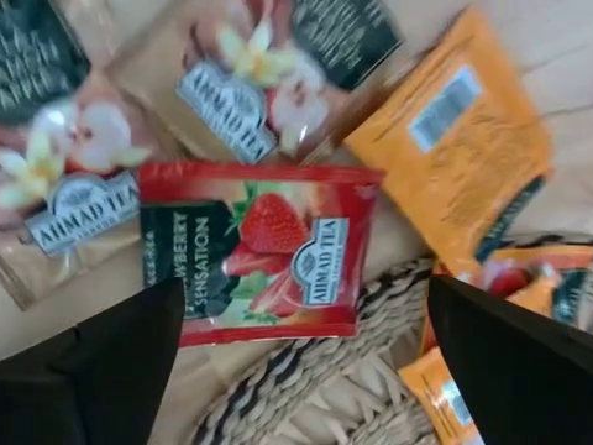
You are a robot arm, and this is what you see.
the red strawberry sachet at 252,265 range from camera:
131mm
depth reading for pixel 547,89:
158mm
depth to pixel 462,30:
135mm
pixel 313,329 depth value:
148mm
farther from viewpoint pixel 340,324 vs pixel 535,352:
pixel 340,324
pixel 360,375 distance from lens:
166mm
